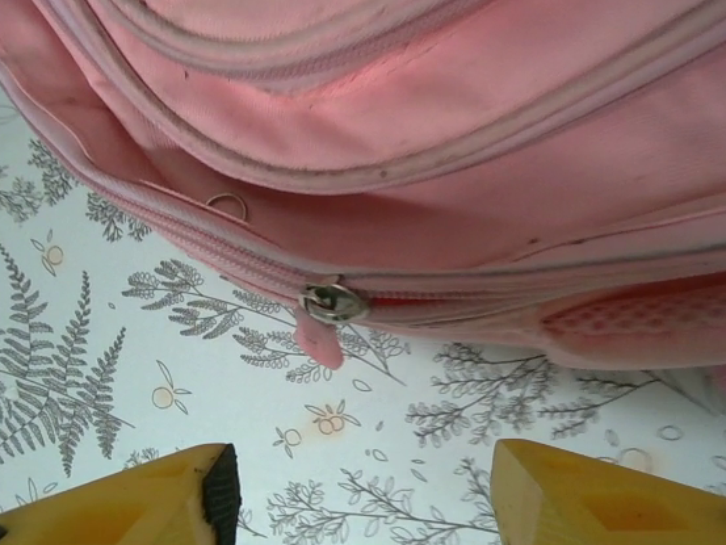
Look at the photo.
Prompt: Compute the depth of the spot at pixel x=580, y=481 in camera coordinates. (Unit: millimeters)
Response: Its depth is about 73 millimeters.

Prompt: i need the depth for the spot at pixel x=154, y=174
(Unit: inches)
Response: It's about 5.5 inches away.

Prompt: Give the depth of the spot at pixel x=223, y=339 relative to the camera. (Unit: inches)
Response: 7.3 inches from the camera.

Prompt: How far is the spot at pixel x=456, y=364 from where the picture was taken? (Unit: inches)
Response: The camera is 6.6 inches from the spot at pixel x=456, y=364.

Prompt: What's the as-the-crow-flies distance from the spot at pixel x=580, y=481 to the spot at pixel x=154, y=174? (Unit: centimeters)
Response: Roughly 12.6 centimeters in a straight line.

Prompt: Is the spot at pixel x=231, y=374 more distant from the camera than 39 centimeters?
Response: No.

